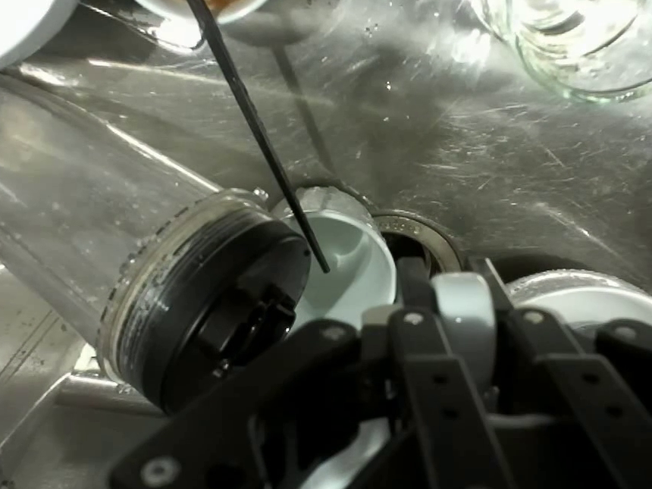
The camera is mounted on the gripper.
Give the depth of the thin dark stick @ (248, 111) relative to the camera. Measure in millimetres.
274 millimetres
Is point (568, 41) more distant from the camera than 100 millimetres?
Yep
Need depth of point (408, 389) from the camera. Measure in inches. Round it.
4 inches
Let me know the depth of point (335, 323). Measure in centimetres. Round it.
12 centimetres
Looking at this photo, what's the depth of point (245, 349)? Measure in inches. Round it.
9 inches
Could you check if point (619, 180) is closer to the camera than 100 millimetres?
Nope
